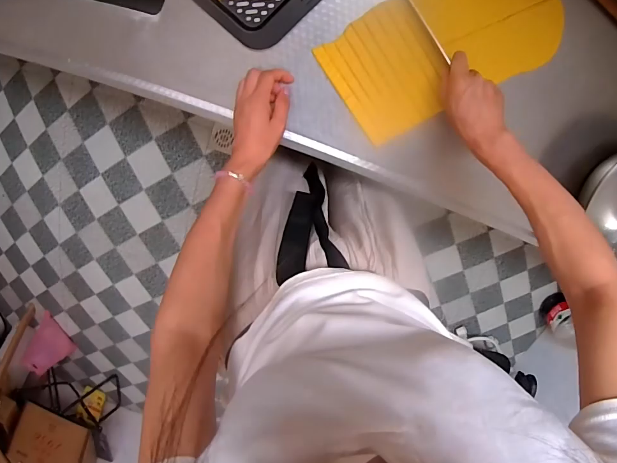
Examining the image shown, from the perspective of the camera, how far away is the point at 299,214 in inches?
19.86

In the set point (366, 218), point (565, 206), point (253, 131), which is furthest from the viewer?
point (366, 218)

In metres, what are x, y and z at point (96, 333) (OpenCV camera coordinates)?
(-1.154, 0.512, 1.819)

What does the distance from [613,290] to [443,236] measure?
1.202m

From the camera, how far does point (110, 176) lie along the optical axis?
1361 millimetres

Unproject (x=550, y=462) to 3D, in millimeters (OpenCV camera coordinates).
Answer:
(134, 140, 169)

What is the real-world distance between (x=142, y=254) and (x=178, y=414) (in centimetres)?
135.2

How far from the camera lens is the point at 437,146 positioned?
49.8 cm

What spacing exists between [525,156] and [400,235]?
21.8 cm

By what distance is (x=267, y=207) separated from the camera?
0.575 meters

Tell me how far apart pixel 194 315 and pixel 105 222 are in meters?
1.356

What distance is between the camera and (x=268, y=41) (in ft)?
1.466

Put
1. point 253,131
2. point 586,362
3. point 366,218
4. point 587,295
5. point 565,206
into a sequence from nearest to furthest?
point 586,362
point 587,295
point 565,206
point 253,131
point 366,218

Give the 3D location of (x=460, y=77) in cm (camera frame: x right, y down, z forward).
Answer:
(16.6, -17.9, 40.0)

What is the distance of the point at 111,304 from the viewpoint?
171.9cm

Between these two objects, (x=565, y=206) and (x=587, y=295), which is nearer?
(x=587, y=295)

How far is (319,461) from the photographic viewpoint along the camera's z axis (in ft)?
0.657

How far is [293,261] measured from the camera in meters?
0.430

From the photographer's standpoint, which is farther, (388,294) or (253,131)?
(253,131)

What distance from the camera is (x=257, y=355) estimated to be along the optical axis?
1.170 ft

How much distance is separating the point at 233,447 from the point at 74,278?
1.808 meters

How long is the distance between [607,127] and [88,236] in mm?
1814

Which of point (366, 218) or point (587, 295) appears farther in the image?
point (366, 218)
